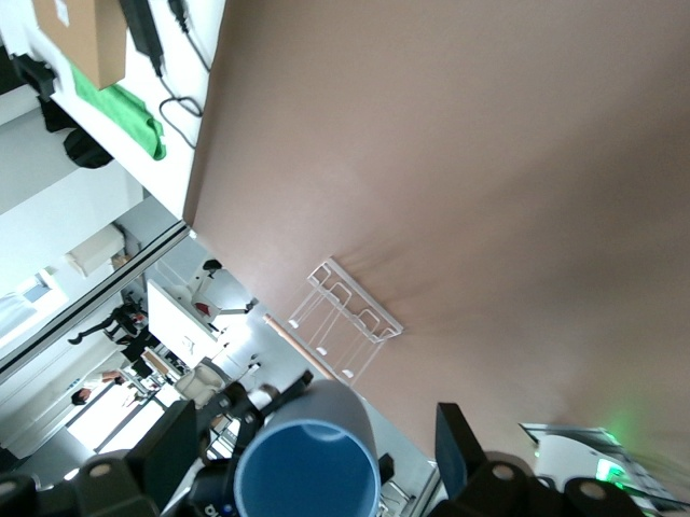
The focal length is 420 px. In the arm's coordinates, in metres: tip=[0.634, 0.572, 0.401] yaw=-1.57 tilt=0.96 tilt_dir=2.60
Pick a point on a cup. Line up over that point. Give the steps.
Cup: pixel (307, 457)
Where the gripper would land: (594, 42)
Error right in the picture ≈ -0.019 m
Error up in the picture ≈ -0.115 m
Picture right, in the arm's axes = (cos(yaw), sin(yaw)) = (cos(-1.57), sin(-1.57)) = (0.001, -1.000)
Picture up, in the arm's axes = (-sin(yaw), cos(yaw)) = (1.000, 0.001)
Move = error right * picture right + error up * picture up = -0.019 * (0.001, -1.000) + (-0.115) * (1.000, 0.001) = (-0.115, 0.019) m
Target = tip + move = (0.634, 0.572) + (-0.115, 0.019) = (0.519, 0.591) m
Distance to move = sqrt((-0.115)^2 + 0.019^2) = 0.117 m
Already lined up (within 0.02 m)? 0.117 >= 0.02, so no
